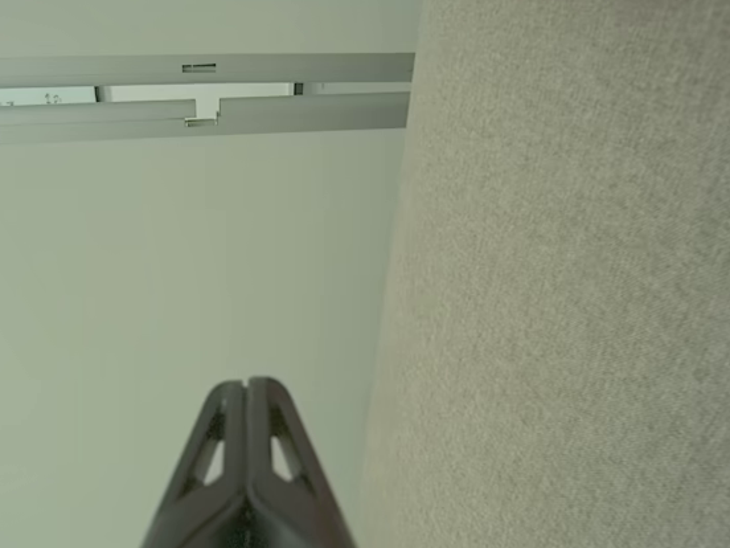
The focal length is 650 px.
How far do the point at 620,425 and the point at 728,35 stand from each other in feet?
0.347

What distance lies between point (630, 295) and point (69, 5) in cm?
62.1

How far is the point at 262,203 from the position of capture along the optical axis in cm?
76.1

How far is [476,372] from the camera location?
0.299m

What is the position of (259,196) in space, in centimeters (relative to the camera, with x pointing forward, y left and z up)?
(75.6, 12.0, 8.8)

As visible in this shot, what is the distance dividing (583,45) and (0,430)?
0.854 metres

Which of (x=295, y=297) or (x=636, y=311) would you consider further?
(x=295, y=297)

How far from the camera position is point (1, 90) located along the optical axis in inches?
25.41

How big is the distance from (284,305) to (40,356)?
0.324 meters

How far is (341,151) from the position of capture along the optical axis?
0.756 metres

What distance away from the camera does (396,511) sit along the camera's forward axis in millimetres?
426

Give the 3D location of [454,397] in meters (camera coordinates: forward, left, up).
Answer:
(0.323, -0.042, -0.060)

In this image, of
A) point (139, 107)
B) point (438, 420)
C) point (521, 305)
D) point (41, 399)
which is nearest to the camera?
point (521, 305)

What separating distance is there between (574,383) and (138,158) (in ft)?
1.947

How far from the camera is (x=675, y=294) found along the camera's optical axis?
0.189 m

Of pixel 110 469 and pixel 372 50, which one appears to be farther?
pixel 110 469

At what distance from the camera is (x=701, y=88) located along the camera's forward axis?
18.2 cm

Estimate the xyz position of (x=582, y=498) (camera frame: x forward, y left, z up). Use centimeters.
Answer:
(22.6, -7.1, -7.4)

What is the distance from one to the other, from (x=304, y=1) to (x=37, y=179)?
0.339 meters

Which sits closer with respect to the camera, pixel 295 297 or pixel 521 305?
pixel 521 305

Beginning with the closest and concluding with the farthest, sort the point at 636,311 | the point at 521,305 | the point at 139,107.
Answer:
the point at 636,311
the point at 521,305
the point at 139,107

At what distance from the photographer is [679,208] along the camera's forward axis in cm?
18.9

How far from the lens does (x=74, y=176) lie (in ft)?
2.286
